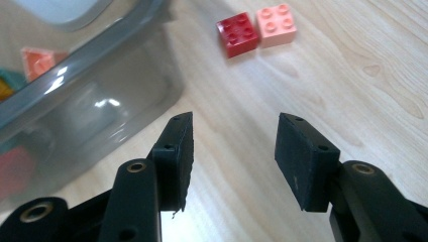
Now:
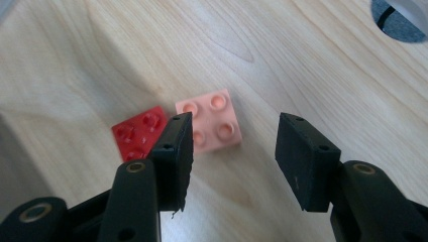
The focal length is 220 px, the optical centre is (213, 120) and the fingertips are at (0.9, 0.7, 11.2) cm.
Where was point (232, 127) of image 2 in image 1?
[293, 25]
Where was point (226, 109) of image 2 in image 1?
[287, 12]
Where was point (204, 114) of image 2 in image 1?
[274, 15]
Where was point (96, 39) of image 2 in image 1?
out of view
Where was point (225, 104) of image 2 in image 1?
[287, 10]
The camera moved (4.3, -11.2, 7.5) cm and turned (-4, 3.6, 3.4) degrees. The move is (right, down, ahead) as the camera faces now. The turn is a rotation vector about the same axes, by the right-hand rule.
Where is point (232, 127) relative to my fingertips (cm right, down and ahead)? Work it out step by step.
In image 1: (293, 25)
Lens distortion: small
With the camera's turn undone = (293, 25) rotated by (4, -3.6, -3.4) degrees = (274, 4)
Disparity in y = 4 - 127 = -123 px
Pixels from centre = 4 - 120 = -116 px
Depth = (focal length × move down - pixels from centre × move ahead) / disparity = (220 × (-11.2) - (-116) × 7.5) / (-123) = (-2464 - (-870)) / (-123) = -1594 / (-123) = 13.0 cm
Right of the camera = (x - centre x) × depth / focal length = (232 - 213) × 13.0 / 220 = 1.1 cm
Down from the camera = (y - centre y) × depth / focal length = (127 - 120) × 13.0 / 220 = 0.4 cm
From the fingertips = (right, down, depth) - fingertips = (1.1, 0.4, 13.0) - (0.9, 0.7, 11.2) = (0.2, -0.3, 1.8) cm
Between the fingers? no
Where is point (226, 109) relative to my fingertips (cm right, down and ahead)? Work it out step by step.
In image 1: (287, 12)
Lens distortion: small
With the camera's turn undone = (287, 12) rotated by (4, -3.6, -3.4) degrees = (267, -9)
Disparity in y = -9 - 109 = -118 px
Pixels from centre = -9 - 120 = -129 px
Depth = (focal length × move down - pixels from centre × move ahead) / disparity = (220 × (-11.2) - (-129) × 7.5) / (-118) = (-2464 - (-967.5)) / (-118) = -1496.5 / (-118) = 12.7 cm
Right of the camera = (x - centre x) × depth / focal length = (226 - 213) × 12.7 / 220 = 0.8 cm
Down from the camera = (y - centre y) × depth / focal length = (109 - 120) × 12.7 / 220 = -0.6 cm
From the fingertips = (right, down, depth) - fingertips = (0.8, -0.6, 12.7) - (0.9, 0.7, 11.2) = (-0.1, -1.3, 1.5) cm
Between the fingers? no
